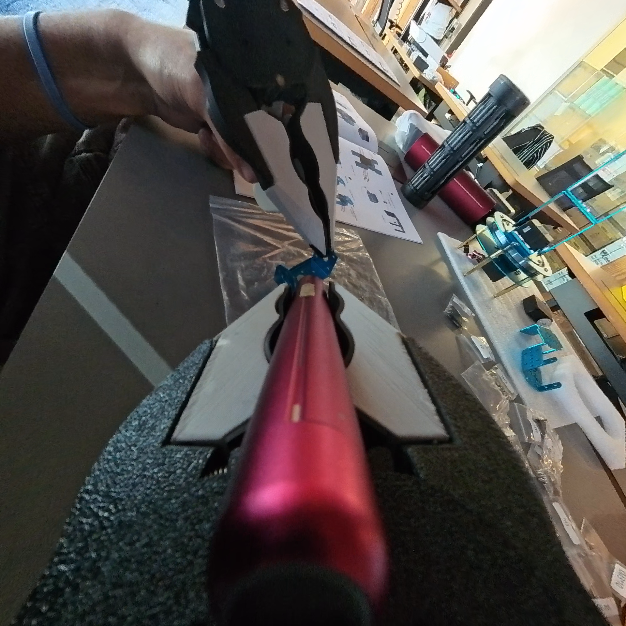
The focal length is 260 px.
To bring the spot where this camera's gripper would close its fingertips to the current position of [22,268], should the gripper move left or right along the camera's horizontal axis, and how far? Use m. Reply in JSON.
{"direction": "left", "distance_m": 0.300}

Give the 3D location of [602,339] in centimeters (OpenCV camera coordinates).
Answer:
(104.4, 9.5, 94.8)

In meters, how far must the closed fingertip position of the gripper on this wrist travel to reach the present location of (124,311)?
0.110

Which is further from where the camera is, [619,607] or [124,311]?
[619,607]

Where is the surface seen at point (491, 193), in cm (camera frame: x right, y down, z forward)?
(39.1, -26.2, 57.7)

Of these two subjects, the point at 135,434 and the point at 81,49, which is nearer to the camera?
the point at 135,434

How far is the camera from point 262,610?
37 mm

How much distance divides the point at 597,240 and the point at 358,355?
4628mm

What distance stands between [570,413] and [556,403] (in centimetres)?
2.0

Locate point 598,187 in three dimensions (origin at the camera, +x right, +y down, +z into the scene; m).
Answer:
(1.947, -0.857, 1.791)

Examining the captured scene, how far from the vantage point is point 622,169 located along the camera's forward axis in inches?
119.19

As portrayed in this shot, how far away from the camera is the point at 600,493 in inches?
12.02

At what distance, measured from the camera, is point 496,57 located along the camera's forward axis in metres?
4.450

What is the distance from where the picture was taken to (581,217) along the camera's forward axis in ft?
10.642

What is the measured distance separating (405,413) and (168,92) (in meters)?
0.260

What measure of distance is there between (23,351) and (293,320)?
0.132m

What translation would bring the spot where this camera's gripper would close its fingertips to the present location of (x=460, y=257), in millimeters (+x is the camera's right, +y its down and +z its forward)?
(246, -77, 285)

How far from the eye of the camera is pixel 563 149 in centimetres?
361.4

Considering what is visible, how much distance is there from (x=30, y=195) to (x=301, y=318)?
0.354 meters

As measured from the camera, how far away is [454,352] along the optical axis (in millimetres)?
301

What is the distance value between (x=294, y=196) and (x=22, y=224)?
0.296 metres

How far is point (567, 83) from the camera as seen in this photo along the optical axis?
3.661 meters

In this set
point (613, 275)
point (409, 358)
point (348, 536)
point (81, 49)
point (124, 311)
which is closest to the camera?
point (348, 536)

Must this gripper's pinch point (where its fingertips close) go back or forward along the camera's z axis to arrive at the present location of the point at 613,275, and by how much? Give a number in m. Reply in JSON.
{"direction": "forward", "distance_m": 1.695}

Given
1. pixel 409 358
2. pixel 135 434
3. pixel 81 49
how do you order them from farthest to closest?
pixel 81 49
pixel 409 358
pixel 135 434

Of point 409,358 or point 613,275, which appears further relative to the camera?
point 613,275

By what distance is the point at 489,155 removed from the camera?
4.620 ft
